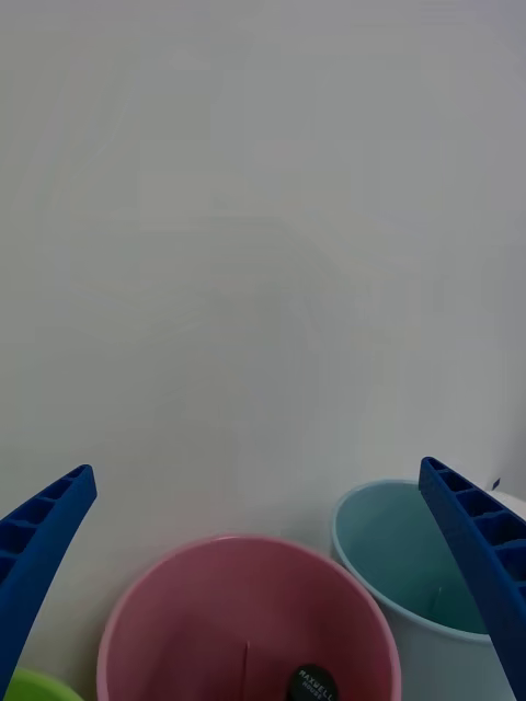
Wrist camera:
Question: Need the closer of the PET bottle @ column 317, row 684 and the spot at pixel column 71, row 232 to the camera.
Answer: the spot at pixel column 71, row 232

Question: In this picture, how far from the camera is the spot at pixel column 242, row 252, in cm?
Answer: 28.0cm

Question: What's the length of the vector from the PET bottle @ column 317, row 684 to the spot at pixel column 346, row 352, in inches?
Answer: 9.6in

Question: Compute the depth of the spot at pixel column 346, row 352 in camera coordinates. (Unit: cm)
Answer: 38.4cm

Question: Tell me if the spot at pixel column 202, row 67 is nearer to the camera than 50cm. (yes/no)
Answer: yes

